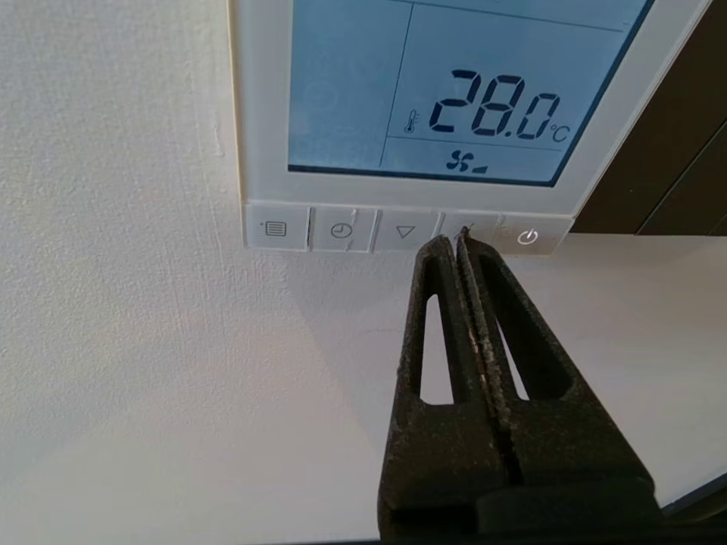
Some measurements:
What's the as-the-crow-flies distance from the point at [361, 422] to the point at [163, 330], in centimetres? Roughly is fine. Say it as you would aloud. Answer: ten centimetres
For my depth test, please say which of the point at [721, 257] and the point at [641, 330] is the farther object. Answer: the point at [641, 330]
Quick one: the point at [361, 422] or the point at [163, 330], which is farther out from the camera? Answer: the point at [361, 422]
If you stretched a string from the point at [294, 290] straight to the point at [641, 330], how long would it be, in centimetres? Roughly is fine. Say it as you would aloud. Answer: fifteen centimetres
How much distance lies between the point at [144, 242] and the point at [543, 123], point to point, in centimetres? Roughly is fine. Say it as you would aloud. Answer: ten centimetres
